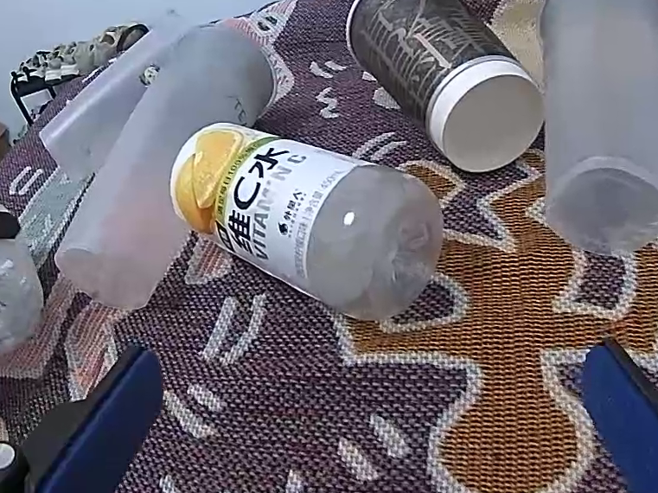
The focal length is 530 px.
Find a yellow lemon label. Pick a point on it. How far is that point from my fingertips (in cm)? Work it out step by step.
Where the fingertips would meet: at (374, 339), depth ≈ 12.9 cm
Yellow lemon label: at (310, 215), depth ≈ 20.1 cm
Ahead = object depth - fingertip depth = 20.1 - 12.9 = 7.2 cm
Right of the fingertips ≈ -2.3 cm
Down from the fingertips ≈ -2.8 cm
Total distance = √(ahead² + right² + down²) = √(7.2² + (-2.3)² + (-2.8)²) = 8.1 cm
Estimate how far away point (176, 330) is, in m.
0.248
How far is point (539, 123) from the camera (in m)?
0.275
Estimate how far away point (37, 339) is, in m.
0.262
